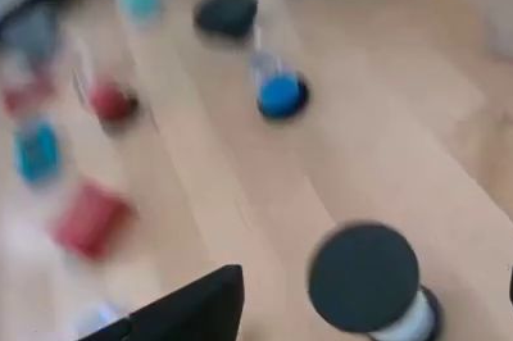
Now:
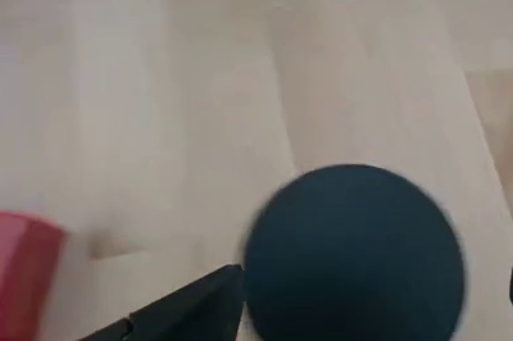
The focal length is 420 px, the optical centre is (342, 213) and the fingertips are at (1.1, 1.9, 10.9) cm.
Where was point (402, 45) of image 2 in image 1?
[383, 134]
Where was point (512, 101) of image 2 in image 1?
[475, 137]
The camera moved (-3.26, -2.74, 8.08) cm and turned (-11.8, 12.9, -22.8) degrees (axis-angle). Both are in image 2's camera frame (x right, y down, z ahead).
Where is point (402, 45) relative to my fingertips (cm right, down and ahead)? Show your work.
Match in image 1: (383, 134)
Lens distortion: small
With the camera's turn undone = (383, 134) rotated by (11.8, -12.9, 22.8) degrees = (337, 47)
Shift in x = 337 - 402 = -65 px
Pixels from centre = 337 - 342 = -5 px
Depth = (focal length · move right - pixels from centre · move ahead) / shift = (420 · (-3.26) - (-5) · 8.08) / (-65) = (-1369.2 - (-40.4)) / (-65) = -1328.8 / (-65) = 20.4 cm
Right of the camera = (x - centre x) · depth / focal length = (402 - 342) · 20.4 / 420 = 2.9 cm
Down from the camera = (y - centre y) · depth / focal length = (45 - 213) · 20.4 / 420 = -8.2 cm
Offset = (right, down, depth) - fingertips = (2.9, -8.2, 20.4) - (1.1, 1.9, 10.9) = (1.8, -10.1, 9.5) cm
Between the fingers? no
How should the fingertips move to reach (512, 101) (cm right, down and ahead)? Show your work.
Match in image 1: (475, 137)
Lens distortion: small
With the camera's turn undone = (475, 137) rotated by (11.8, -12.9, 22.8) degrees = (418, 92)
Shift in x = 418 - 512 = -94 px
Pixels from centre = 418 - 342 = 76 px
Depth = (focal length · move right - pixels from centre · move ahead) / shift = (420 · (-3.26) - 76 · 8.08) / (-94) = (-1369.2 - 614.08) / (-94) = -1983.28 / (-94) = 21.1 cm
Right of the camera = (x - centre x) · depth / focal length = (512 - 342) · 21.1 / 420 = 8.5 cm
Down from the camera = (y - centre y) · depth / focal length = (101 - 213) · 21.1 / 420 = -5.6 cm
Offset = (right, down, depth) - fingertips = (8.5, -5.6, 21.1) - (1.1, 1.9, 10.9) = (7.4, -7.5, 10.2) cm
Between the fingers? no
